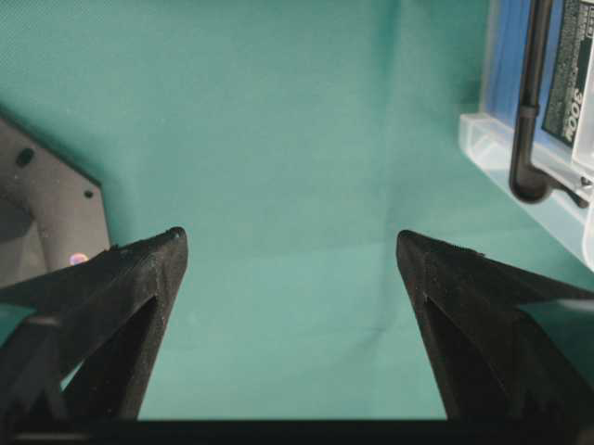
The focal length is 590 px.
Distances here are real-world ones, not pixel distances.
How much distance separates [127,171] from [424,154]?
19.6 centimetres

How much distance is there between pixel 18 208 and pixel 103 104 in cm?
8.1

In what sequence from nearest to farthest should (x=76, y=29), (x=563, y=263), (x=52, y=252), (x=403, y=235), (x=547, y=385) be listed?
(x=547, y=385) < (x=403, y=235) < (x=76, y=29) < (x=52, y=252) < (x=563, y=263)

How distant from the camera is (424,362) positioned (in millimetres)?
479

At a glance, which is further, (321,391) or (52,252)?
(321,391)

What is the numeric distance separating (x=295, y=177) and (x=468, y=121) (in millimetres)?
118

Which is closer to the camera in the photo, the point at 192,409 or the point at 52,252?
the point at 52,252

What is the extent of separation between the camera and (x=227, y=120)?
371 millimetres

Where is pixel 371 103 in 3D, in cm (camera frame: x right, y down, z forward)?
(5.4, -7.4, 37.9)

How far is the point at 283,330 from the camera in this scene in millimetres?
447

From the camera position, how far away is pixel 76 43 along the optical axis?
34.0 centimetres

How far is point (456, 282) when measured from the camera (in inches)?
4.71

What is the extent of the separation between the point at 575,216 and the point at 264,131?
18.8cm

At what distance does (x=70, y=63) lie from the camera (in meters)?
0.344

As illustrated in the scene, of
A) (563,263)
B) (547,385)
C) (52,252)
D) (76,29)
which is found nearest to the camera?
(547,385)

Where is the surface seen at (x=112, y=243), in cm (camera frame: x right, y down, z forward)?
(-11.5, 1.7, 39.1)

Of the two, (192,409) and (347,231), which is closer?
(347,231)

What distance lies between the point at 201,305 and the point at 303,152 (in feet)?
0.441

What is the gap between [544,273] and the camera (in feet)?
1.498

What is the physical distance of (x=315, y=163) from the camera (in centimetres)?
39.2

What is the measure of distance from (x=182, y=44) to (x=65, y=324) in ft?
0.920

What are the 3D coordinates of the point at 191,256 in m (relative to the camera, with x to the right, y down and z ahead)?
(-0.066, 0.026, 0.408)

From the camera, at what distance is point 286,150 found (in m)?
0.385
